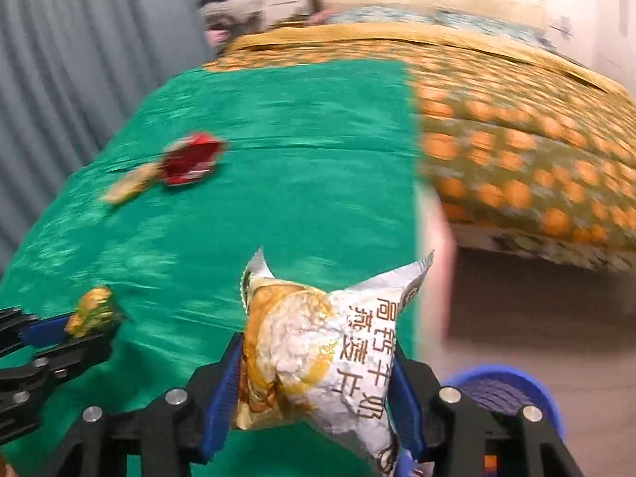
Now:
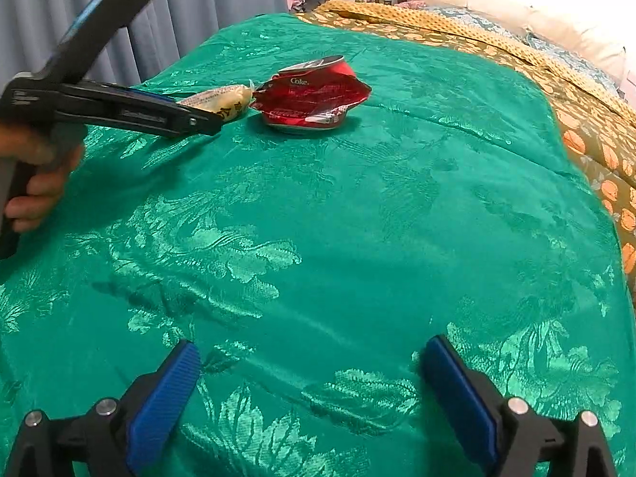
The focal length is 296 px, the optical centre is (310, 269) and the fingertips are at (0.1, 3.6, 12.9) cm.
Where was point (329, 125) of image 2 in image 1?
[203, 177]
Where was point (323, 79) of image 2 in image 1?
[191, 151]
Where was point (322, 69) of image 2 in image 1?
[188, 146]
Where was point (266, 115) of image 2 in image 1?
[166, 180]
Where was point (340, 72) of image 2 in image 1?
[199, 143]
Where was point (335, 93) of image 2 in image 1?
[202, 156]
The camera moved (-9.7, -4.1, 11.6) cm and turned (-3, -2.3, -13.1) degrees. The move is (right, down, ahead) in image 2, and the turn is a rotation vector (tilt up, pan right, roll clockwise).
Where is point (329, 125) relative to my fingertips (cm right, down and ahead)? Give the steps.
Same point in image 1: (203, 177)
Lens distortion: too large to triangulate
Depth by eye ≈ 20.5 cm
Right of the camera ≈ 1.4 cm
Down from the camera ≈ -10.9 cm
From the fingertips = (right, down, depth) − fingertips = (1.4, -10.9, 20.5) − (0.1, 3.6, 12.9) = (1.3, -14.5, 7.6) cm
Between the fingers? no
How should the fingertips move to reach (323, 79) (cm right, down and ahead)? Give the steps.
Same point in image 1: (191, 151)
Lens distortion: too large to triangulate
Depth by eye ≈ 18.1 cm
Right of the camera ≈ 1.0 cm
Down from the camera ≈ -13.7 cm
From the fingertips = (right, down, depth) − fingertips = (1.0, -13.7, 18.1) − (0.1, 3.6, 12.9) = (0.9, -17.3, 5.2) cm
Between the fingers? no
